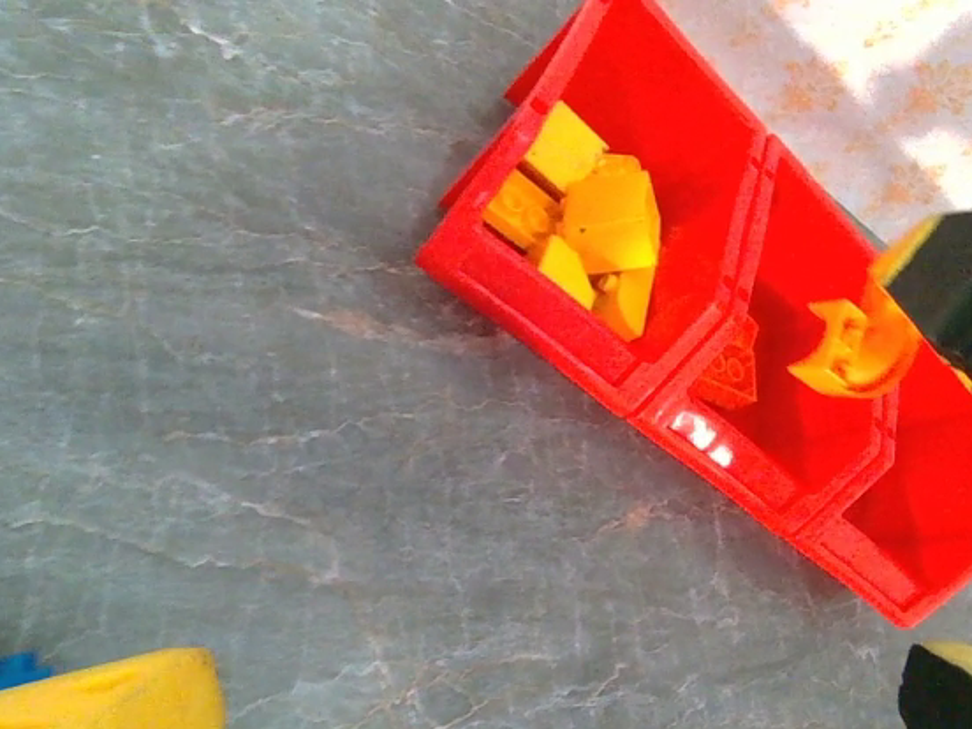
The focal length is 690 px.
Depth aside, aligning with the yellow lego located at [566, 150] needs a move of 0.003 m right and 0.046 m up.
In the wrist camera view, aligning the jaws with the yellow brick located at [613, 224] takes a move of 0.025 m right and 0.016 m up.
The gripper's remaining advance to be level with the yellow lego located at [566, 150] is 0.286 m.
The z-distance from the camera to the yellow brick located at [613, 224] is 0.318 m.
